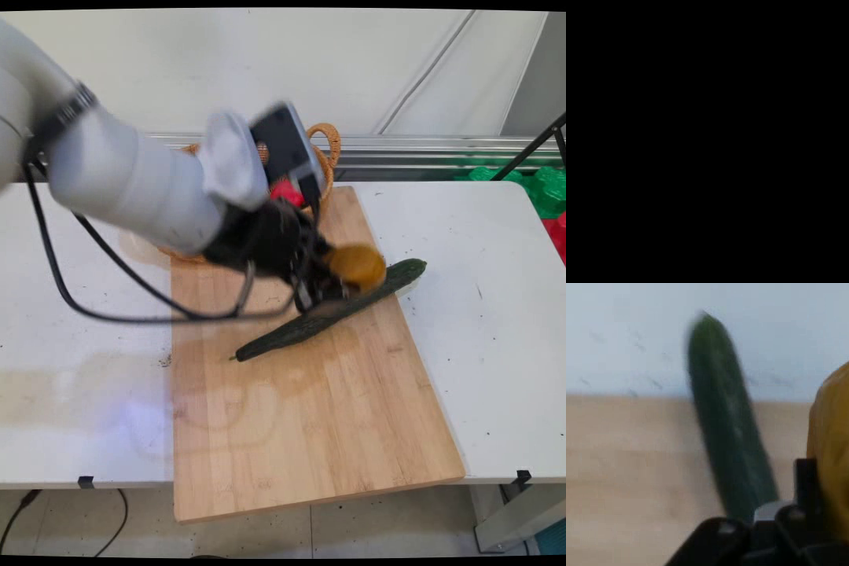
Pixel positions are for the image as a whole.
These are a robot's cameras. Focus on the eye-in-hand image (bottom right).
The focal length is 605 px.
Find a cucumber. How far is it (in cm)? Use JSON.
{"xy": [727, 420], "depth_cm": 41.3}
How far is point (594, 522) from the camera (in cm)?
43.3
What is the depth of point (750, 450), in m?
0.41
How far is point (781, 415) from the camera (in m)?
0.45
